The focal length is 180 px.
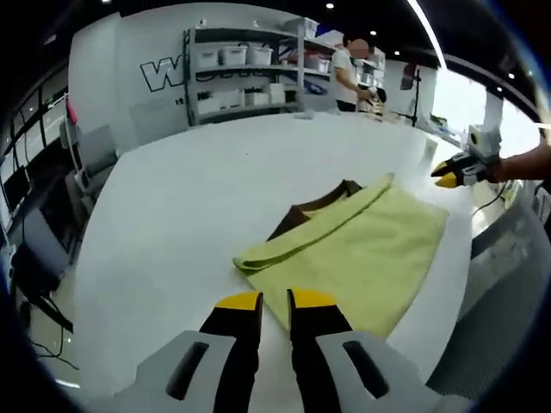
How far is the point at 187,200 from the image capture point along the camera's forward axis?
32.4cm

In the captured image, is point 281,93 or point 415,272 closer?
point 415,272

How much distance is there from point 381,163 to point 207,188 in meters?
0.481

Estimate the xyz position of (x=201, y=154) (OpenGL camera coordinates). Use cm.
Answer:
(-24.8, 16.5, -52.9)

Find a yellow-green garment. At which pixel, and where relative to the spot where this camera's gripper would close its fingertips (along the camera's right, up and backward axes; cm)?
[356,249], offset (10.7, -0.8, -10.2)

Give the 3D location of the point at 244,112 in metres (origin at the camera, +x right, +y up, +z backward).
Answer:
(-0.509, 1.401, -2.446)

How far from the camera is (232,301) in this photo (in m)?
0.091

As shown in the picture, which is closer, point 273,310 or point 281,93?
point 273,310

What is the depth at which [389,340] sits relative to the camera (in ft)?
0.412

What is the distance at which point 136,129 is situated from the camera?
102.8 centimetres

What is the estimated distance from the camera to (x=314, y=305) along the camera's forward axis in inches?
3.31

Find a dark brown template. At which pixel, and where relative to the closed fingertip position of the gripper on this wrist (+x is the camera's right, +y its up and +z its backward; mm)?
(312, 205), offset (56, 52, -168)

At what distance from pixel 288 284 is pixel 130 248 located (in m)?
0.255

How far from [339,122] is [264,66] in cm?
156.0

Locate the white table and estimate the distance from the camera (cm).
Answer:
[172, 206], 30.9 cm

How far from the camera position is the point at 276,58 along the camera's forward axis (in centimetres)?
236.2

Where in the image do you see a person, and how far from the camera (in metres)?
(349, 74), 1.339 metres

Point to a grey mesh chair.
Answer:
(508, 293)

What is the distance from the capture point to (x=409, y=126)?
140.4 cm

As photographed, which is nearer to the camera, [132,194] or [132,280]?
[132,280]

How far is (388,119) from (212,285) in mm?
2024

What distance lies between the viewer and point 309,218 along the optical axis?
27.1cm
